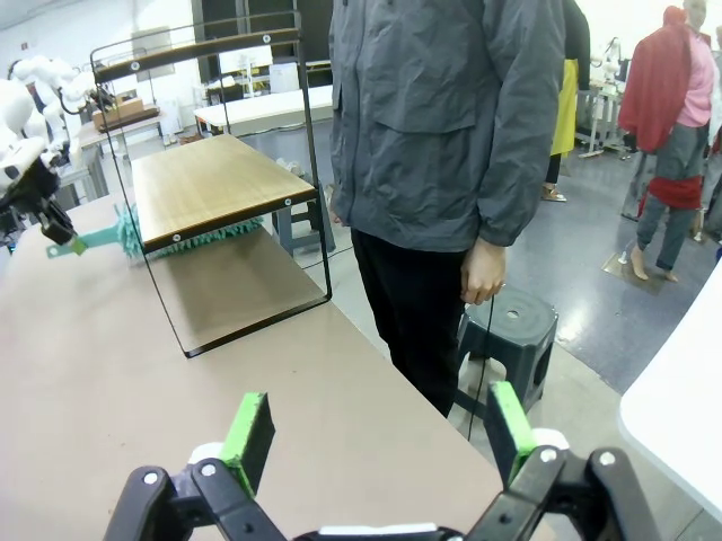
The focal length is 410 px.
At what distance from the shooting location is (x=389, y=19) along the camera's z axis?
50.6 centimetres

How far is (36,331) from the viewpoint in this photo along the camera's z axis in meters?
0.510

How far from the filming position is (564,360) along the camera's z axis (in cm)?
149.1

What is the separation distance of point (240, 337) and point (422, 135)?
38.3 centimetres

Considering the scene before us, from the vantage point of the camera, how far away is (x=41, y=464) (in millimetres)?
321

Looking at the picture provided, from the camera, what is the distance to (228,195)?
457 millimetres

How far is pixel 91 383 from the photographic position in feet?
1.404

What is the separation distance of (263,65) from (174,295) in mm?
5402

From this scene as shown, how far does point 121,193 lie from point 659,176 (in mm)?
2281

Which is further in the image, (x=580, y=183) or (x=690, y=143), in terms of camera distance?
(x=580, y=183)

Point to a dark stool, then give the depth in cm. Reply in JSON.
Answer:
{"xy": [513, 327], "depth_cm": 114.1}

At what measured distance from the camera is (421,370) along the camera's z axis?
2.934ft

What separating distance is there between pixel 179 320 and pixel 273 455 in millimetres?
266

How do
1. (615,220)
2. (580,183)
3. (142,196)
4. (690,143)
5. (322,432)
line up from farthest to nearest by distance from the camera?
(580,183) → (615,220) → (690,143) → (142,196) → (322,432)

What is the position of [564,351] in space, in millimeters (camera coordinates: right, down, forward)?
(847, 285, 1533)

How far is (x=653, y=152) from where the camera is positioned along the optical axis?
1.543 meters

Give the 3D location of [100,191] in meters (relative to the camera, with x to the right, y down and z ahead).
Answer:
(-1.656, -0.584, 2.180)
